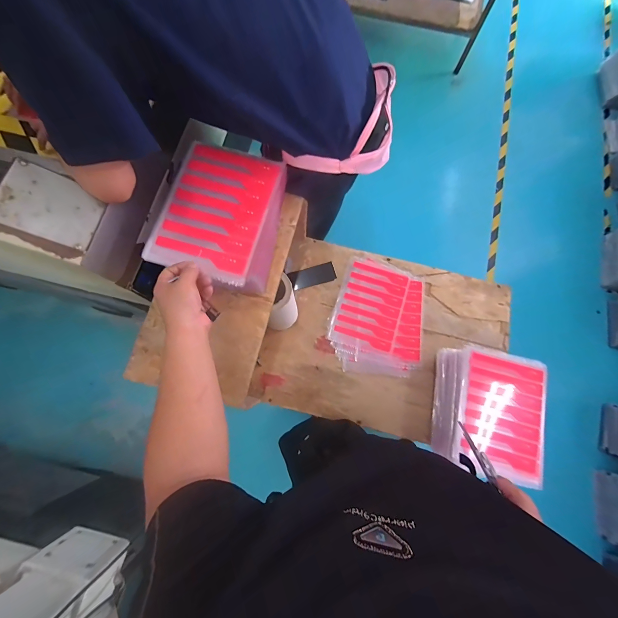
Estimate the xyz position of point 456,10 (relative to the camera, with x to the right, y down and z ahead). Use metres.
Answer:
(0.807, -1.628, 1.591)

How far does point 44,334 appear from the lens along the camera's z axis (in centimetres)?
131.0

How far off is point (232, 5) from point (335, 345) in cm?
67.5

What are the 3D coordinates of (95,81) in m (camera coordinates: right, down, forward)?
(-0.250, -0.267, 0.341)

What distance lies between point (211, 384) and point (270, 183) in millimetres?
374

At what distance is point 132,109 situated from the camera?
38.2 centimetres

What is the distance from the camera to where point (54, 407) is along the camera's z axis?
4.169 ft

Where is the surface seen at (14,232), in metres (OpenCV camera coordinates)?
(-0.442, -0.114, 0.437)

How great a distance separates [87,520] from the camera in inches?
28.31

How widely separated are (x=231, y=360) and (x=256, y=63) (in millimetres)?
494

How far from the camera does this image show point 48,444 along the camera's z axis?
3.953 ft

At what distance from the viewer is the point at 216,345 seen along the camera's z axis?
60.4 centimetres

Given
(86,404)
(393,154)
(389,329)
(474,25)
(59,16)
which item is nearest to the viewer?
(59,16)

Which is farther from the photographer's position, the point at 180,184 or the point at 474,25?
the point at 474,25

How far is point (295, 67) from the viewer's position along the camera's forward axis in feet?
1.408

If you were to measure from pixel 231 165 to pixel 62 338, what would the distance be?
1297 mm

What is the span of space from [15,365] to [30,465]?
0.454 metres

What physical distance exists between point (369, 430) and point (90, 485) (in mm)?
742

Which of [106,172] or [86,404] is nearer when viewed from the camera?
[106,172]

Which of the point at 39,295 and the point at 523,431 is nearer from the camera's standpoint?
the point at 523,431

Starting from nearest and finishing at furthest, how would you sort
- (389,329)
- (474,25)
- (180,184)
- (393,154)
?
(180,184) < (389,329) < (474,25) < (393,154)

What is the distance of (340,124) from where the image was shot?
1.720 feet

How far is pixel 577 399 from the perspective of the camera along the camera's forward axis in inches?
66.44
